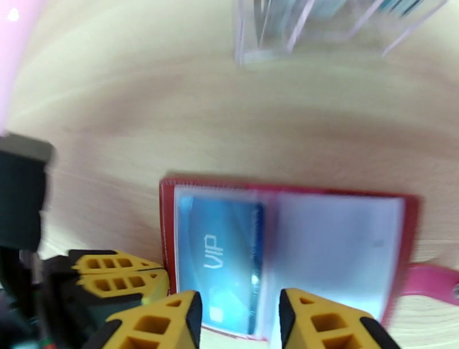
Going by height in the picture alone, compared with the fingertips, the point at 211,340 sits lower.
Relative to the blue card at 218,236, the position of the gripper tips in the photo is lower.
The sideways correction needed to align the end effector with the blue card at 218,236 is 13 millimeters to the left.
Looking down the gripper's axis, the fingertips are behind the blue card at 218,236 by 48 millimeters.
